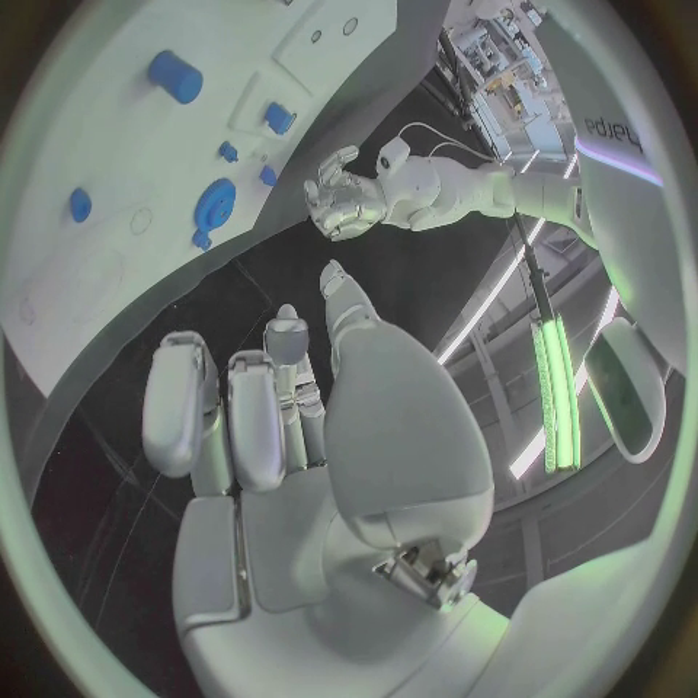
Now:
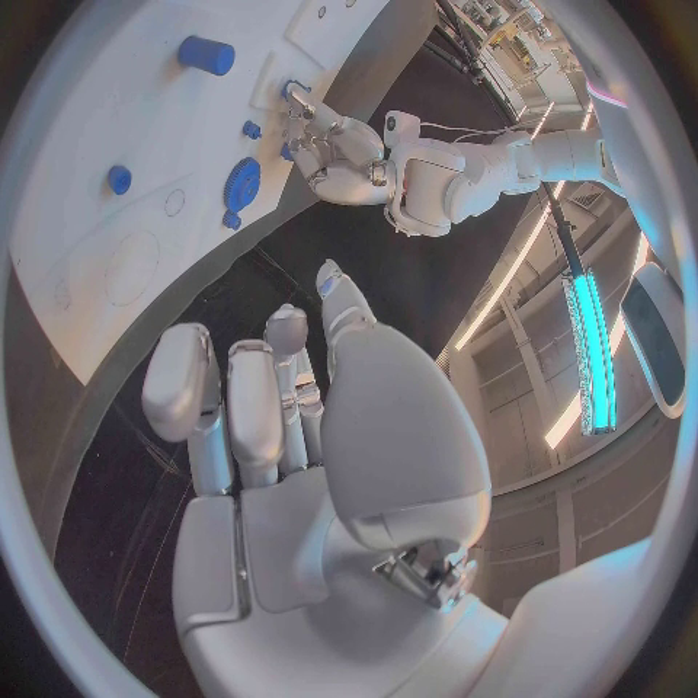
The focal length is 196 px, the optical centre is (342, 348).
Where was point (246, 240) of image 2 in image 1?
[216, 259]
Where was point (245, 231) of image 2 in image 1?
[215, 251]
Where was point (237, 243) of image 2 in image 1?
[206, 262]
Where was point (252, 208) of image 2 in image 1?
[224, 229]
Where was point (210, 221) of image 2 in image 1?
[178, 240]
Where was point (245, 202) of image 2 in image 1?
[216, 223]
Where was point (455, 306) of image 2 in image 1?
[426, 338]
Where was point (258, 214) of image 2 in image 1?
[230, 235]
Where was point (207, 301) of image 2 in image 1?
[176, 309]
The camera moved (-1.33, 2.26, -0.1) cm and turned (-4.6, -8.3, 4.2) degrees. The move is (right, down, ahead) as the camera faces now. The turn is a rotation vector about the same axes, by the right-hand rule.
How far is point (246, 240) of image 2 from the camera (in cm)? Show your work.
Match in image 1: (216, 259)
Lens distortion: too large to triangulate
Depth ≈ 33.5 cm
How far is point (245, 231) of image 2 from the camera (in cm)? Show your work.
Match in image 1: (215, 251)
Lens distortion: too large to triangulate
Depth ≈ 30.6 cm
